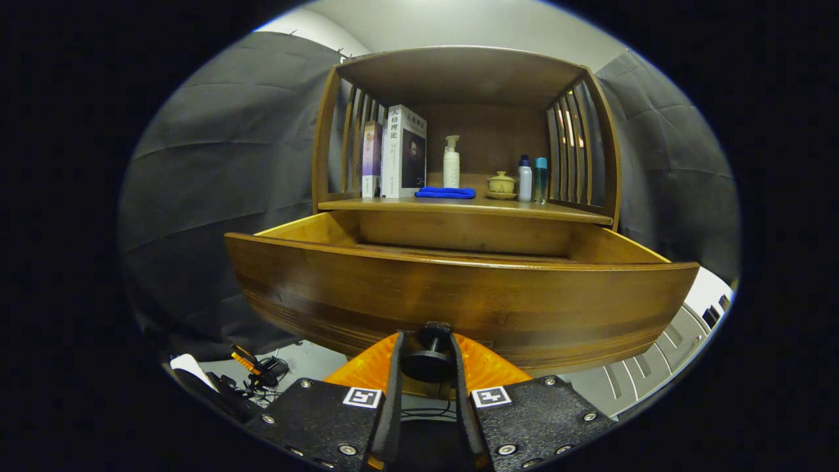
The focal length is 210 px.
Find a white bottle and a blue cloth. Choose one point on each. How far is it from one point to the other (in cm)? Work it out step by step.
White bottle: pixel (449, 156), depth ~ 52.0 cm
Blue cloth: pixel (432, 192), depth ~ 51.4 cm
Offset in the image plane ~ 12.8 cm
Depth offset = 52.0 - 51.4 = 0.6 cm
Straight-line distance = sqrt(offset in the image plane**2 + depth offset**2) = sqrt(12.8**2 + 0.6**2) = 12.8 cm
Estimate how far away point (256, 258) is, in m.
0.171
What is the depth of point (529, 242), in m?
0.416
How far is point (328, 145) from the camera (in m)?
0.355
